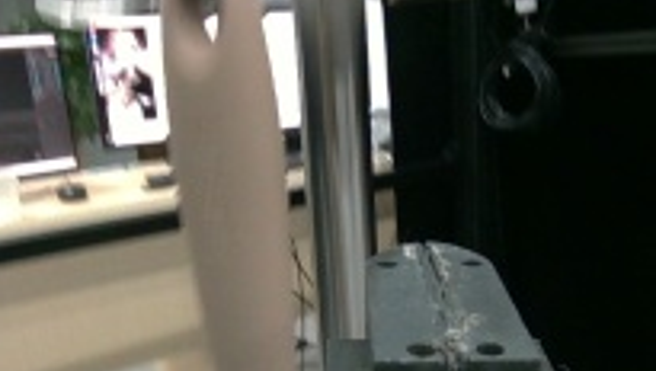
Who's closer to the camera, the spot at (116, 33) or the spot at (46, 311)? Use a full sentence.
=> Of the spot at (116, 33) and the spot at (46, 311), nearest the camera position is the spot at (46, 311).
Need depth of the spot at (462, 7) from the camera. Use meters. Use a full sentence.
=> In this image, the depth of the spot at (462, 7) is roughly 1.4 m.
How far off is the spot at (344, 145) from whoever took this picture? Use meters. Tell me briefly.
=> The camera depth at the spot at (344, 145) is 0.2 m.
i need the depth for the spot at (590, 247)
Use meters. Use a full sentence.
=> The estimated depth of the spot at (590, 247) from the camera is 1.3 m.
